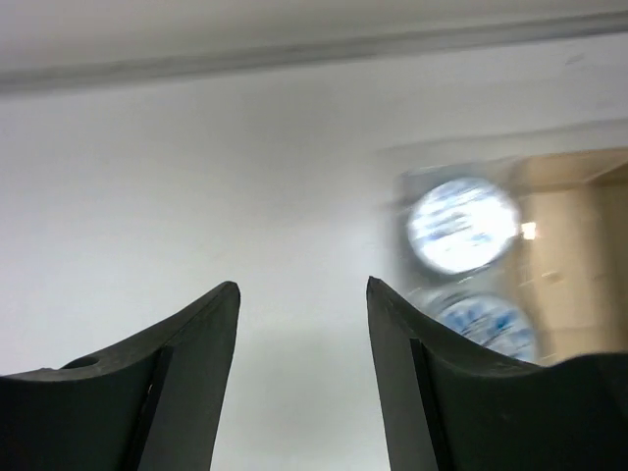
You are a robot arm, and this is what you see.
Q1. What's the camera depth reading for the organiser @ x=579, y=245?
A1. It's about 30.6 cm away.

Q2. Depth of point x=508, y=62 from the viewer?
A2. It's roughly 33.7 cm from the lens.

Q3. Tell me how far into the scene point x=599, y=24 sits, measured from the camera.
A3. Looks like 34.0 cm.

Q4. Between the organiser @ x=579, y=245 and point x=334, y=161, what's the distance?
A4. approx 21.3 cm

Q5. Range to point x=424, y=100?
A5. Point x=424, y=100 sits about 34.6 cm away.

